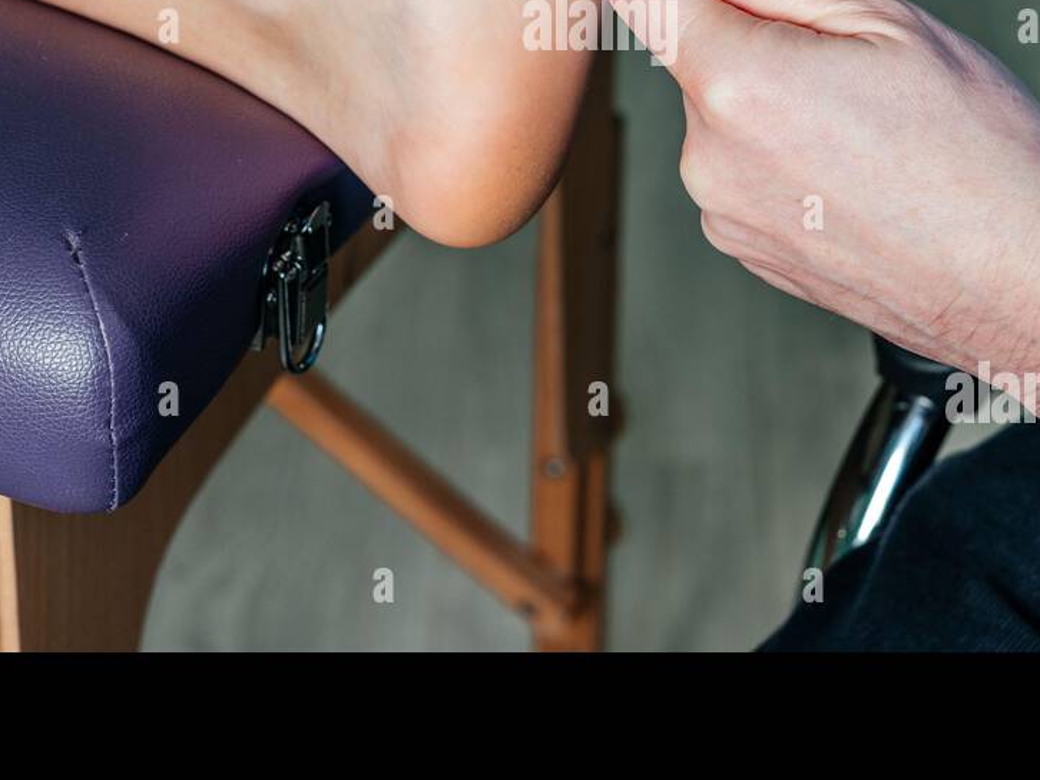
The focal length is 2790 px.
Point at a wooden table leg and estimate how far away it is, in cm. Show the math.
Location: (575, 369)
Edge pixels: (563, 648), (602, 55)
Span in pixels = sqrt((602 - 563)^2 + (648 - 55)^2) = 594 px
True span ≈ 23.6 cm
Distance = focal length * true span / span in pixels = 2790 * 23.6 / 594 = 110.8 cm
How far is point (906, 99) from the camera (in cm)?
70.6
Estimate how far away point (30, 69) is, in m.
0.741
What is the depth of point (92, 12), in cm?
77.2
